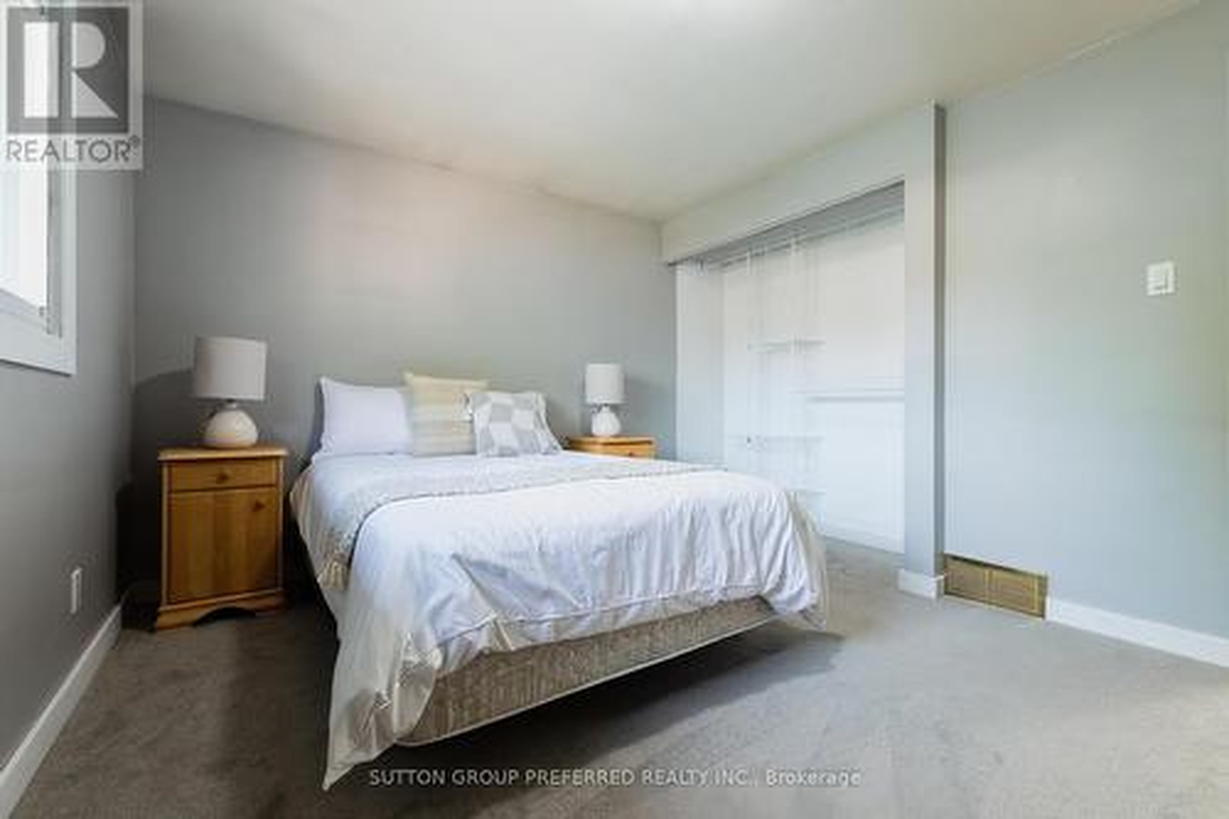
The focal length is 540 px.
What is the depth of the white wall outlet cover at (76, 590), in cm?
166.9
